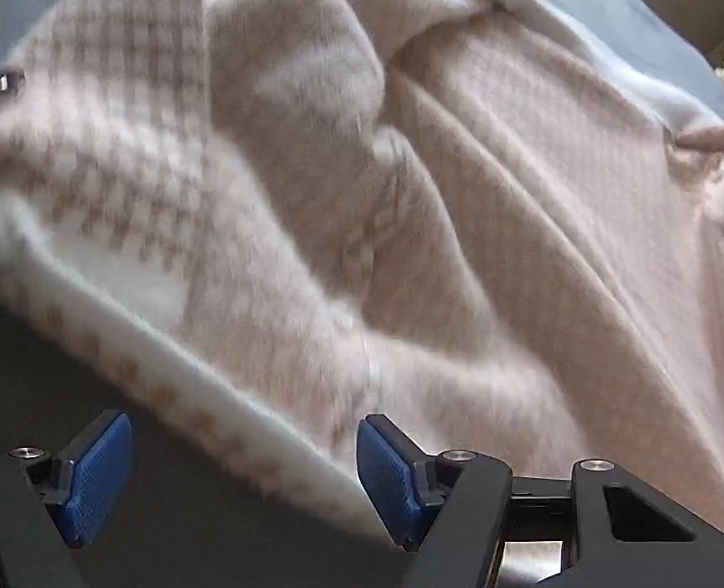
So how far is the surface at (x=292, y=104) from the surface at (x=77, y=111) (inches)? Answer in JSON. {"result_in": 3.7}
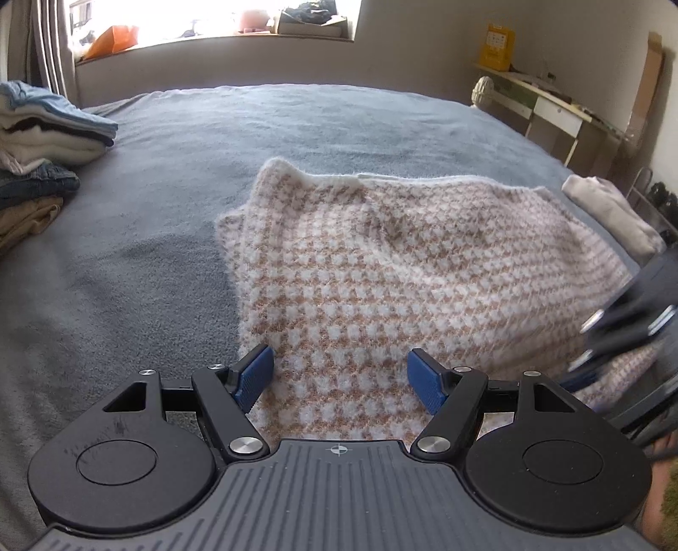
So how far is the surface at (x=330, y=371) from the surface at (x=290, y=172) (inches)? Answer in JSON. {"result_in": 7.3}
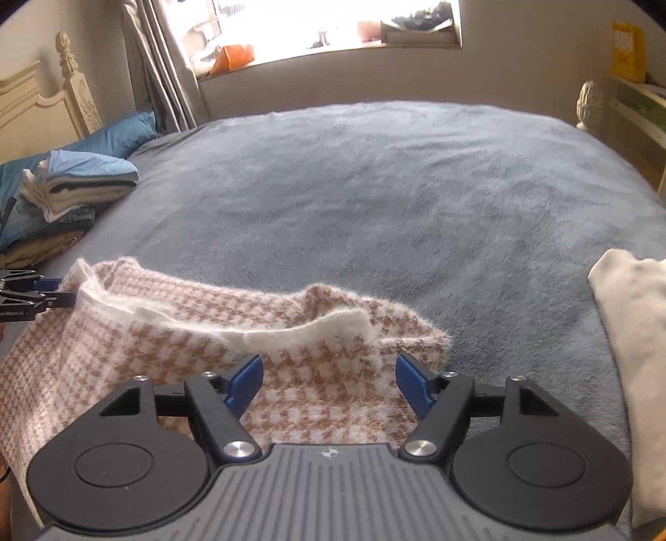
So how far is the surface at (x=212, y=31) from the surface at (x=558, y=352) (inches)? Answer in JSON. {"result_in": 107.5}
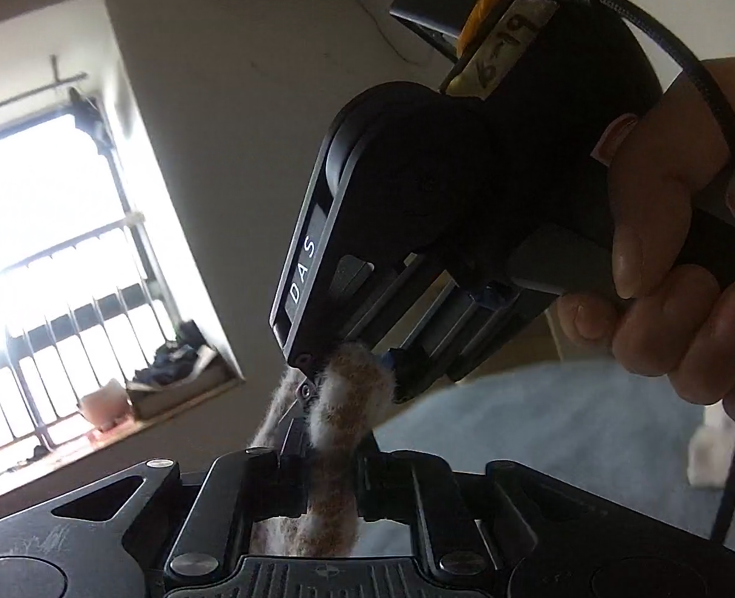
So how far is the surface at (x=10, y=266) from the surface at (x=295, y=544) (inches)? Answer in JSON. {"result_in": 92.0}
